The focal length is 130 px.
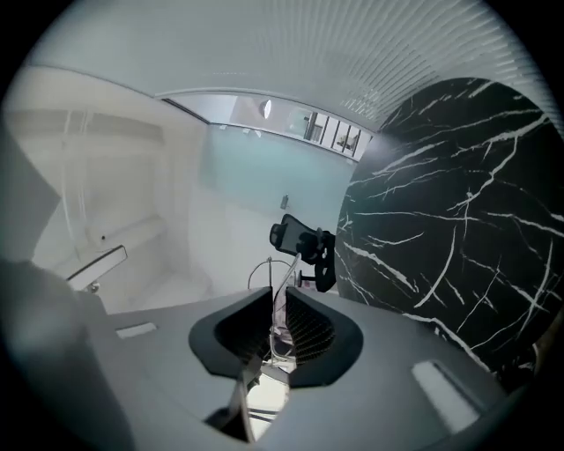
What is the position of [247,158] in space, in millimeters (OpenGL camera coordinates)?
(-457, 850, -1650)

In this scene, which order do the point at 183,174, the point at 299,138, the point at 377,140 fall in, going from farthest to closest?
the point at 183,174
the point at 299,138
the point at 377,140

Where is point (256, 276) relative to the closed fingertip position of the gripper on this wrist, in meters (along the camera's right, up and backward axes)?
(-0.436, -0.899, -2.102)

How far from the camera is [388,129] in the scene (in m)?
0.37

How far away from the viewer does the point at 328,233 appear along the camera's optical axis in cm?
126.6

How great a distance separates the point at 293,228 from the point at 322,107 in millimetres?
1203

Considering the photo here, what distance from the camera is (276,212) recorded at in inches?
72.00

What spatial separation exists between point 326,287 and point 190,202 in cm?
226.8

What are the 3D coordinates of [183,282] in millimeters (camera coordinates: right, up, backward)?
(-2106, -1304, -2338)

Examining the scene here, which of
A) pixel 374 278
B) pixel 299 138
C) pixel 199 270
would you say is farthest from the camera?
pixel 199 270

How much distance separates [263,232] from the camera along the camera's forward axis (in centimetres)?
193.6

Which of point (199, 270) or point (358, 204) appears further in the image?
point (199, 270)

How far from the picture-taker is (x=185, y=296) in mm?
2065

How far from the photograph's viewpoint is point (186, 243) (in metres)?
2.16

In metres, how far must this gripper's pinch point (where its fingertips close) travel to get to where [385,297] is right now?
0.35

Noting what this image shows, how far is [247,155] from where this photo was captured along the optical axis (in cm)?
163.7

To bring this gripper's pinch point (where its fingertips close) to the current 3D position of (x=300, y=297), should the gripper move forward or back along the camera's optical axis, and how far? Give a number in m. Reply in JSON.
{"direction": "back", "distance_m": 0.018}

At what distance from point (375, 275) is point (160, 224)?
3.19m

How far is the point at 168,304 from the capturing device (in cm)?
177.4

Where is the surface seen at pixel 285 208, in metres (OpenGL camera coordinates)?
(0.065, 0.190, -1.797)

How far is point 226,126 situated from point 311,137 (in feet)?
4.03

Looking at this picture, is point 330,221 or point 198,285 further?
point 198,285

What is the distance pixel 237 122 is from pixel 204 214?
1.55 m

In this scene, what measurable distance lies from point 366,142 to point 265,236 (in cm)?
214.5

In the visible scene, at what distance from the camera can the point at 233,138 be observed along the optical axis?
1582 mm

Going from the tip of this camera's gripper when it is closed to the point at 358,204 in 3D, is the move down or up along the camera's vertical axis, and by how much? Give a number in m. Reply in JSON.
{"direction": "up", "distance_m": 0.129}

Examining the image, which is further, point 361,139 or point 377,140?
point 361,139
